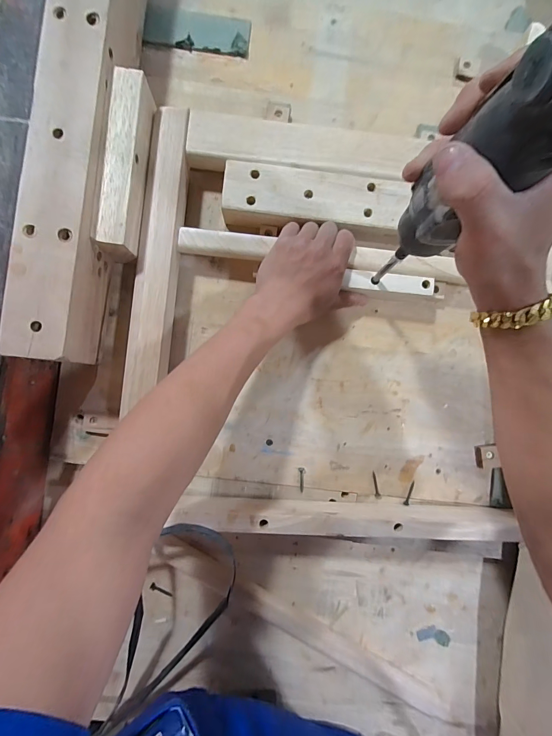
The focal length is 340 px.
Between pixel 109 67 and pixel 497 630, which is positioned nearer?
pixel 109 67

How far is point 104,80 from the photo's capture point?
33.2 cm

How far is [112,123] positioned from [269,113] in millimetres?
183

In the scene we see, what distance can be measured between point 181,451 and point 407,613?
1.246 ft

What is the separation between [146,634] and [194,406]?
13.19 inches

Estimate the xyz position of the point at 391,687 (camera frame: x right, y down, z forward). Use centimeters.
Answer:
(13.5, 37.5, 40.1)

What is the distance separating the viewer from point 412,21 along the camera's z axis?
0.430 m

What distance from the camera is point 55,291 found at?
0.311m

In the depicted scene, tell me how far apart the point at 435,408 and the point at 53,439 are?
1.483 feet

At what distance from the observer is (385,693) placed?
0.406 meters

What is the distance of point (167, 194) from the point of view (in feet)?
1.196

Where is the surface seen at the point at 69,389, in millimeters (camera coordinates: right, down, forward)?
(-239, 25, 395)

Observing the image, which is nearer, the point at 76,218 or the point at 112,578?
the point at 112,578

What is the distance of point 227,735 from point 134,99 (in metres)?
0.527

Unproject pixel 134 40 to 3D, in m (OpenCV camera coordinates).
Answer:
(-0.160, -0.370, 0.386)

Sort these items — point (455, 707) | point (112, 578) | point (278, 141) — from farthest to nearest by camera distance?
point (455, 707), point (278, 141), point (112, 578)

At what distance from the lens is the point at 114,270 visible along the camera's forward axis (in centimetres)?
39.3

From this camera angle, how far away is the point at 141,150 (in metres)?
0.356

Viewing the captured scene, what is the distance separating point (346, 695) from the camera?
1.350ft

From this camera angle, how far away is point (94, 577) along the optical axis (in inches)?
7.00

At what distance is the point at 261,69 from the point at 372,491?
0.532 metres

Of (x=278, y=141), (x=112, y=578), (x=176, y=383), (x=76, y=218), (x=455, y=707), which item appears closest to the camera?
(x=112, y=578)

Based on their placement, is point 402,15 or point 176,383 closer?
point 176,383
